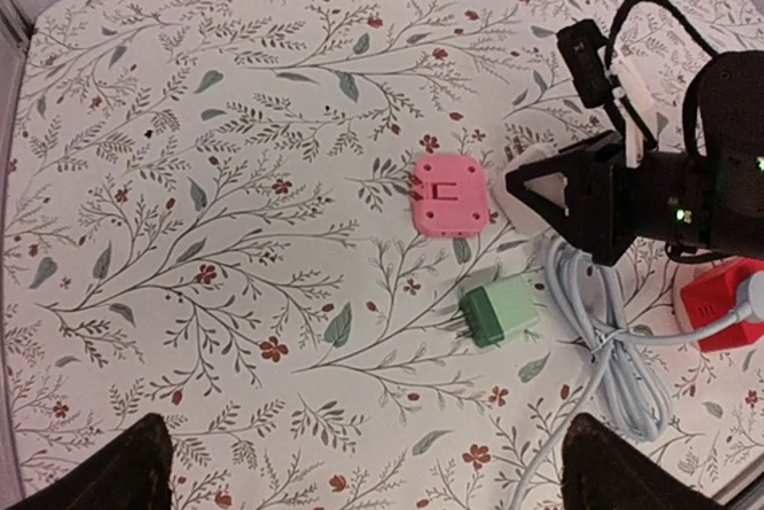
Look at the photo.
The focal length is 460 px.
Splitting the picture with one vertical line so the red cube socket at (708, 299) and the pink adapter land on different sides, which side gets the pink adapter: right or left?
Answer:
left
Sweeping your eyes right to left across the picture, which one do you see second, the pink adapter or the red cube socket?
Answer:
the pink adapter
